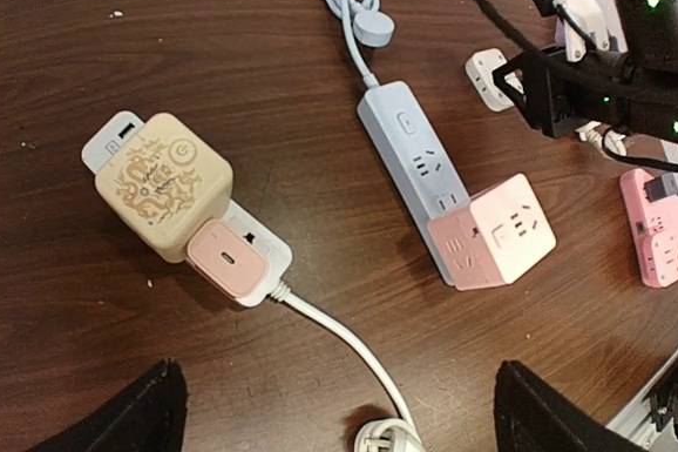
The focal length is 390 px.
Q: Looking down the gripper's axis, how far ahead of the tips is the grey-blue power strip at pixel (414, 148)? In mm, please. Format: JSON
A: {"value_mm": 228}
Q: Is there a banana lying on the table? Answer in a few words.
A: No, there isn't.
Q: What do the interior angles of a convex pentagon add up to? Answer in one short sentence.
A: They add up to 540 degrees.
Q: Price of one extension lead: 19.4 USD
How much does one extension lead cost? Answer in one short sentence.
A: One extension lead costs 19.4 USD.
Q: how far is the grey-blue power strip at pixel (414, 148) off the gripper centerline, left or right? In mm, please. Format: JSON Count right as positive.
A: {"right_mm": 58}
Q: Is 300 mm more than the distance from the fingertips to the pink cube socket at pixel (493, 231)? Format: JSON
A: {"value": true}
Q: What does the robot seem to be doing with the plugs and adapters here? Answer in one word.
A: Plugging
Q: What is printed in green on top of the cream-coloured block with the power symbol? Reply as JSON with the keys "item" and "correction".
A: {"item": "golden dragon-like design", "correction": "the print is golden, not green"}
